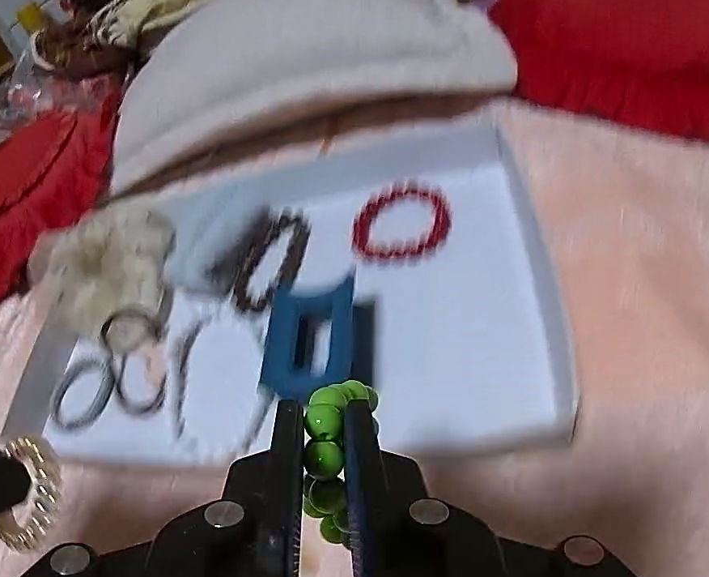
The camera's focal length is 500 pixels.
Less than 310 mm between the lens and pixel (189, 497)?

yes

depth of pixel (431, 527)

7.5 cm

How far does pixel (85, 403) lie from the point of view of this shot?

29.7 cm

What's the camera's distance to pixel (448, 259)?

28.3 cm

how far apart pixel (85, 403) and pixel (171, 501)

11.2 cm

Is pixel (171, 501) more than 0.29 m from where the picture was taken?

no

